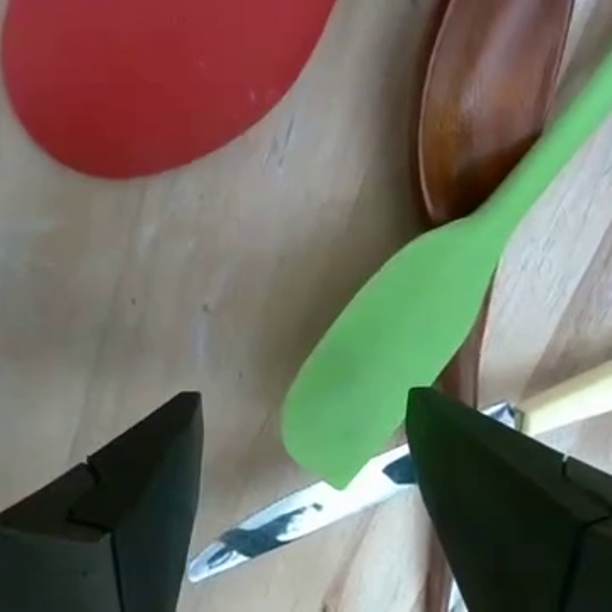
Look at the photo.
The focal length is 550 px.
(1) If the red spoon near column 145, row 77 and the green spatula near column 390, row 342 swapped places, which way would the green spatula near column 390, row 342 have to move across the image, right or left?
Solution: Left.
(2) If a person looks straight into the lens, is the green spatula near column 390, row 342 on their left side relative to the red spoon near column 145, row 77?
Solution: Yes.
